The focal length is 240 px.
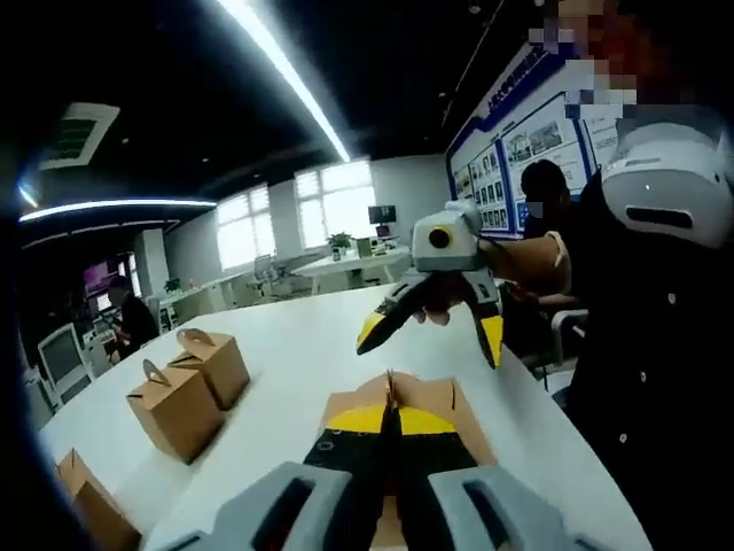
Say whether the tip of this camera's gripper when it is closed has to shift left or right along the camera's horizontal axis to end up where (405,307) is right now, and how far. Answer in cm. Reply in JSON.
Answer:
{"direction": "right", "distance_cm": 2.5}

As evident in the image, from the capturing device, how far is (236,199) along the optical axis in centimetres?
435.4

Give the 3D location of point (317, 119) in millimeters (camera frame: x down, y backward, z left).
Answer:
(-2150, -2305, 830)

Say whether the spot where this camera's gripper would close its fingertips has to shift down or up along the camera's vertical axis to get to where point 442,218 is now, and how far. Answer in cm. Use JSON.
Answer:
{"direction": "up", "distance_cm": 13.6}

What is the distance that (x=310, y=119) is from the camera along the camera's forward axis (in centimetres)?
260.1

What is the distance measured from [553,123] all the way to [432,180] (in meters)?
3.404

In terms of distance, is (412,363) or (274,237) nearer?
(412,363)

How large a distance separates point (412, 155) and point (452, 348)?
15.991ft

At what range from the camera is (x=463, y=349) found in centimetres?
36.6

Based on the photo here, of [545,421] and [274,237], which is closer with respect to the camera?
[545,421]

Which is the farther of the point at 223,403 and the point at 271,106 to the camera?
the point at 271,106

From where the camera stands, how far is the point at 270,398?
303mm

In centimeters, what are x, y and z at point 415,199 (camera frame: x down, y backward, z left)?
(-186.8, -440.2, -59.6)

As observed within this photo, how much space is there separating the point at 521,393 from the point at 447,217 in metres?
0.221

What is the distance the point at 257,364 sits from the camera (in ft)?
1.362

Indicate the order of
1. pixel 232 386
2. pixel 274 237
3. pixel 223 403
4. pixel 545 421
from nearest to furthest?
1. pixel 545 421
2. pixel 223 403
3. pixel 232 386
4. pixel 274 237

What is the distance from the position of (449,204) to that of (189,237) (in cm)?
647.6

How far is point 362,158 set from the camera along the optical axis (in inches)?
170.10

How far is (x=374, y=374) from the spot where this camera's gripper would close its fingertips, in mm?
225

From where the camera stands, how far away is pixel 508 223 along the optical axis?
2321 millimetres

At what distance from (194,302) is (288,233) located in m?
2.335

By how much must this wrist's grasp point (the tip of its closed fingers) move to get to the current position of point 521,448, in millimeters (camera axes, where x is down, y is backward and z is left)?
(89, -39, -127)

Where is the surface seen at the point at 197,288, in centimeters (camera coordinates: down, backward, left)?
(-12.0, -312.3, 308.7)

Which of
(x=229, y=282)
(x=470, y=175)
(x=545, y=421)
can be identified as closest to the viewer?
(x=545, y=421)

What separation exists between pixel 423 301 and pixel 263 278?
481.8cm

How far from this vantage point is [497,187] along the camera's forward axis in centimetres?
239.5

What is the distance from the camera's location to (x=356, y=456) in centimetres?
6.9
